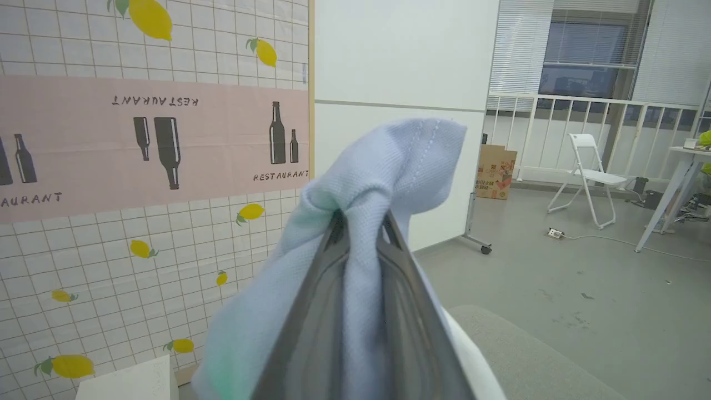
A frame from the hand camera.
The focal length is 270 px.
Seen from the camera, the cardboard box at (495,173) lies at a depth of 264.1 centimetres.
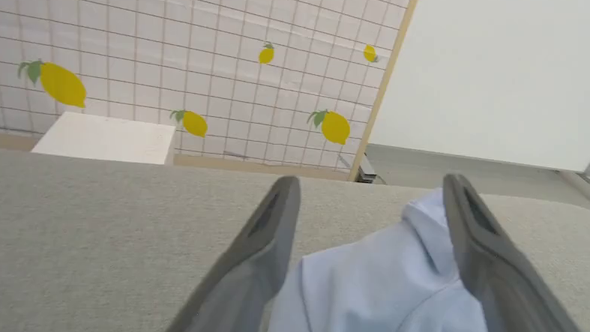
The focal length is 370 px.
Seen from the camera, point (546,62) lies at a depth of 112.0 centimetres.
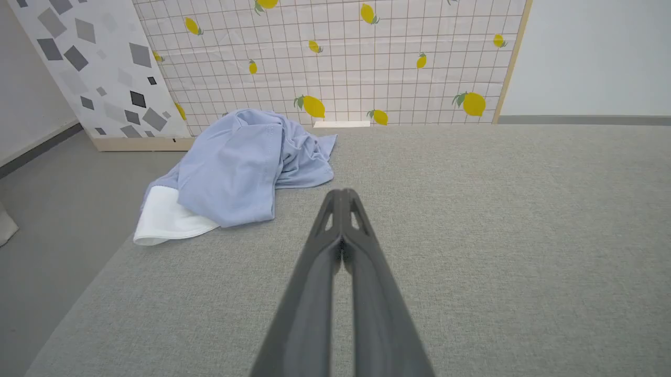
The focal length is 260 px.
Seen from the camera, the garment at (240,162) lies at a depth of 30.7 centimetres.
